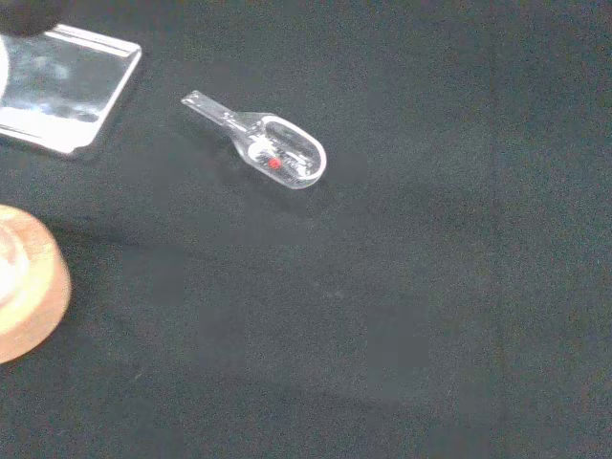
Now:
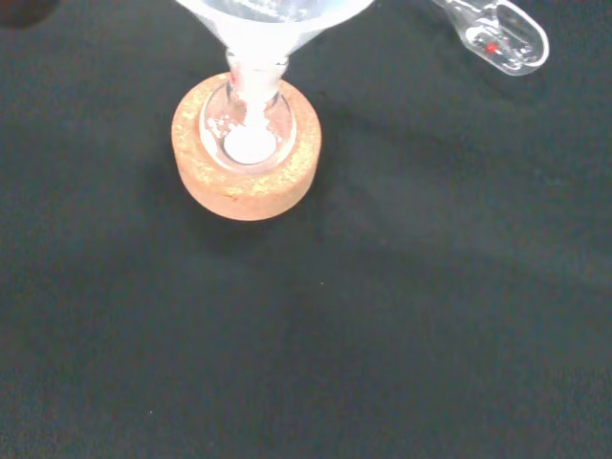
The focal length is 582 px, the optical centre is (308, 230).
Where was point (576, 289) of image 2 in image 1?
[351, 410]
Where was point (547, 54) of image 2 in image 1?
[324, 167]
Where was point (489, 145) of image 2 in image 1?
[266, 260]
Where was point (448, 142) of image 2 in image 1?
[224, 260]
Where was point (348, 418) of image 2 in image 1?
out of view
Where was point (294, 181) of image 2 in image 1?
[19, 319]
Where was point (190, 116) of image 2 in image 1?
out of view
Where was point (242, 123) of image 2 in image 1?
out of view
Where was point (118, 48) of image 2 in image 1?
out of view
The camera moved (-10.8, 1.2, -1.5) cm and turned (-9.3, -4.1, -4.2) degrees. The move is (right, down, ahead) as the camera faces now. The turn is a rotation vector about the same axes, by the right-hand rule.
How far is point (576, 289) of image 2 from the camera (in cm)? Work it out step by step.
Match in image 1: (351, 410)
Lens distortion: small
Without the rotation = (351, 410) rotated by (9.3, 4.1, 4.2) degrees = (381, 316)
Shift in x = 381 − 576 = -195 px
Pixels from centre = 381 − 308 = 73 px
Depth = (focal length × move right − pixels from centre × move ahead) / shift = (582 × (-10.8) − 73 × (-1.5)) / (-195) = (-6285.6 − (-109.5)) / (-195) = -6176.1 / (-195) = 31.7 cm
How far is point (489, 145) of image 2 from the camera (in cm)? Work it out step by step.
Match in image 1: (266, 260)
Lens distortion: small
Without the rotation = (266, 260) rotated by (9.3, 4.1, 4.2) degrees = (309, 164)
Shift in x = 309 − 489 = -180 px
Pixels from centre = 309 − 308 = 1 px
Depth = (focal length × move right − pixels from centre × move ahead) / shift = (582 × (-10.8) − 1 × (-1.5)) / (-180) = (-6285.6 − (-1.5)) / (-180) = -6284.1 / (-180) = 34.9 cm
